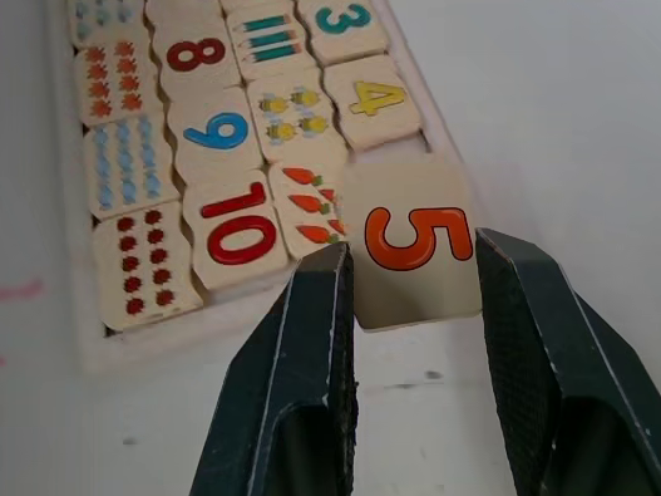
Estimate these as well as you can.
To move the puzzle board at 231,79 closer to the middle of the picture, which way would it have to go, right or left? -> Right.
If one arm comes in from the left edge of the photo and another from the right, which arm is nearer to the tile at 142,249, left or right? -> Left.
